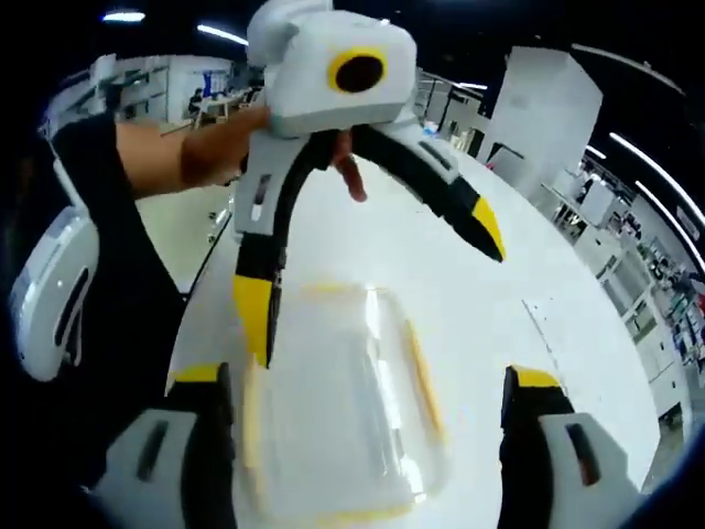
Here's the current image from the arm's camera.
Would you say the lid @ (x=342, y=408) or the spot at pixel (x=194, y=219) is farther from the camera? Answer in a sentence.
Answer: Between the lid @ (x=342, y=408) and the spot at pixel (x=194, y=219), the more distant from the lens is the spot at pixel (x=194, y=219).
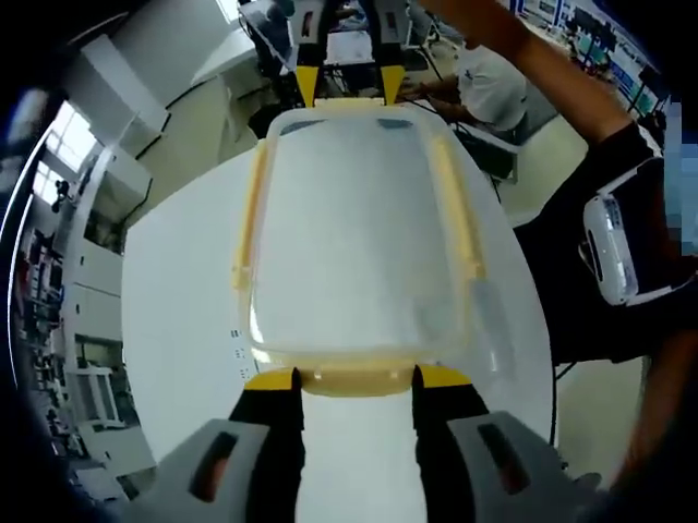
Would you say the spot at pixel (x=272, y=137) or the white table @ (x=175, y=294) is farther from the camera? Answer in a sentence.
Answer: Between the spot at pixel (x=272, y=137) and the white table @ (x=175, y=294), the more distant from the lens is the white table @ (x=175, y=294).
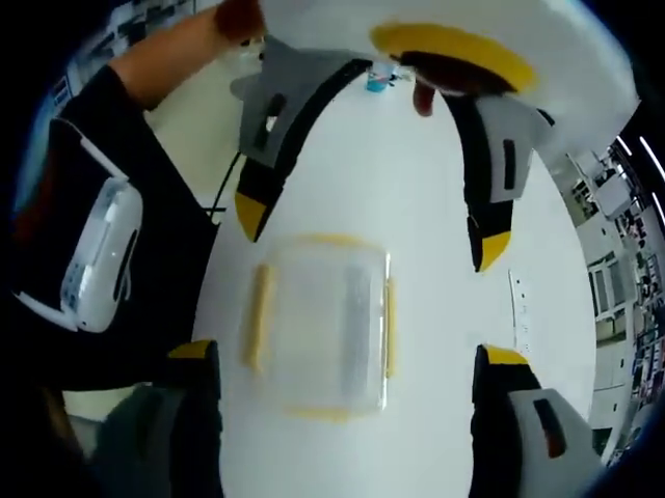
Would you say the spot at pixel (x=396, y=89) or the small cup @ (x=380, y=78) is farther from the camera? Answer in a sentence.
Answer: Between the spot at pixel (x=396, y=89) and the small cup @ (x=380, y=78), the more distant from the lens is the spot at pixel (x=396, y=89).
